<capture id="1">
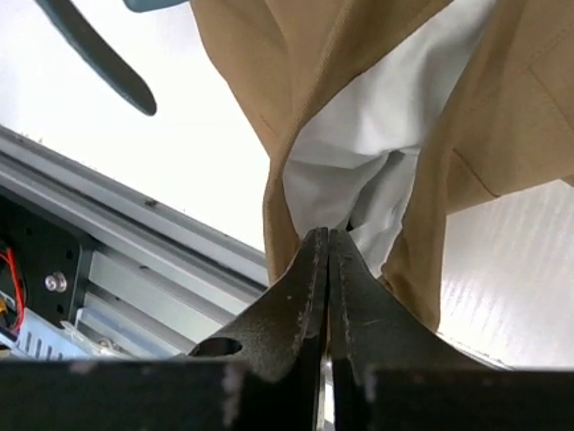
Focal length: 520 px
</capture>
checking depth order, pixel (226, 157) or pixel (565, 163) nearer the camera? pixel (565, 163)
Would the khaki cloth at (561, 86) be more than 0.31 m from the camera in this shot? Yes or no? No.
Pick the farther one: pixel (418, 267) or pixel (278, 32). pixel (278, 32)
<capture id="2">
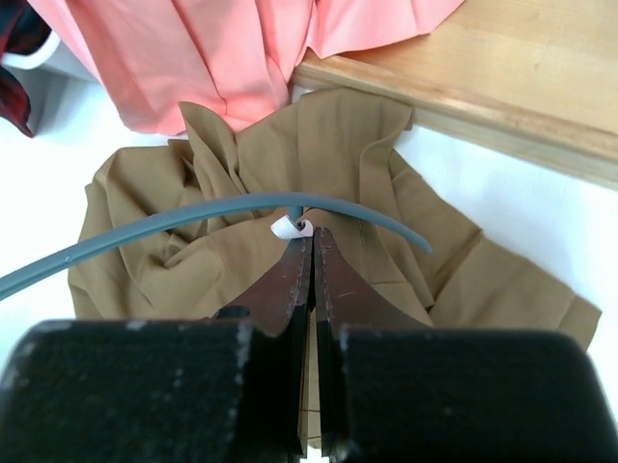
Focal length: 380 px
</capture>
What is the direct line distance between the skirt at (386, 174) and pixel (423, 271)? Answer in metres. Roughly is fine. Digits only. 0.10
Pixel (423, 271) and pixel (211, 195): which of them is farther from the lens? pixel (211, 195)
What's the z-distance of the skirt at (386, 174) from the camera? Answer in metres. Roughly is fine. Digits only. 0.35
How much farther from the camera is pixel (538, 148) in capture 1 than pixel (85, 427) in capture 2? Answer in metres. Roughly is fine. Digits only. 0.14
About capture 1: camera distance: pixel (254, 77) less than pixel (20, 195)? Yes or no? Yes.
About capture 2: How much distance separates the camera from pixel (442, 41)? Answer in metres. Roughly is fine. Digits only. 0.39
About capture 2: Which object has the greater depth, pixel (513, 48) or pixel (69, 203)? pixel (69, 203)
